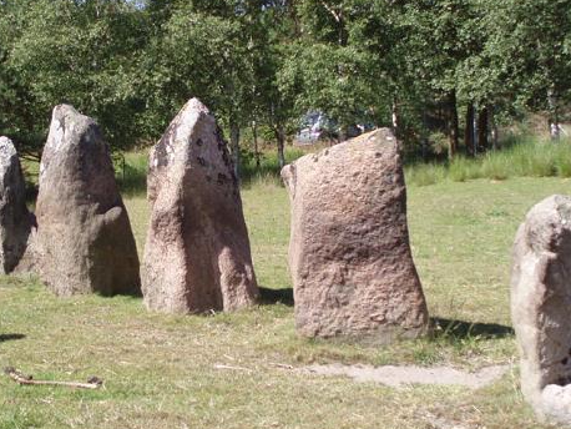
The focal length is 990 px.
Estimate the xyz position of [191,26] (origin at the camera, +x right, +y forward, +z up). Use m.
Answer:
(-2.81, 29.19, 5.60)

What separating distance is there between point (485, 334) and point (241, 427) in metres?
3.69

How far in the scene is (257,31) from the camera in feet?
104

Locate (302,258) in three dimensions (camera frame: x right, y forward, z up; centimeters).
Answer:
(15, 898, -40)

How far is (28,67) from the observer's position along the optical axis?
30.2 m

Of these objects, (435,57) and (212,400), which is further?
(435,57)

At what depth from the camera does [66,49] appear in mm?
29555

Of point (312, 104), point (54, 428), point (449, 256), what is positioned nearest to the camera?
point (54, 428)

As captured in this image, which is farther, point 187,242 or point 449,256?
point 449,256

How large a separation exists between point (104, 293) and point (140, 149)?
26898mm

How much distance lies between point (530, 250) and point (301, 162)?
315 cm

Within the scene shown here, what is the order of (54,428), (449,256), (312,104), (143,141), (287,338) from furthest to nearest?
(143,141) > (312,104) > (449,256) > (287,338) > (54,428)

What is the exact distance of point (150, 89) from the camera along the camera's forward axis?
2998 cm

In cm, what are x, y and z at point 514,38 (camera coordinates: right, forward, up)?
(624, 2715, 482)

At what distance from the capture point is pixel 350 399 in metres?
7.17

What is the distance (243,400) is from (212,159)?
447 cm

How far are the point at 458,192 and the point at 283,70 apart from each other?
8872mm

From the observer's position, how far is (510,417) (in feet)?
21.6

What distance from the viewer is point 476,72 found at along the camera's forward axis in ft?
91.8

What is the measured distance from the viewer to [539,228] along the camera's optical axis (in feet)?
21.1

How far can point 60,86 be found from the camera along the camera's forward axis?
2977cm

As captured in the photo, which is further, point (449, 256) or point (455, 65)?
point (455, 65)

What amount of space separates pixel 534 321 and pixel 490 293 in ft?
17.4
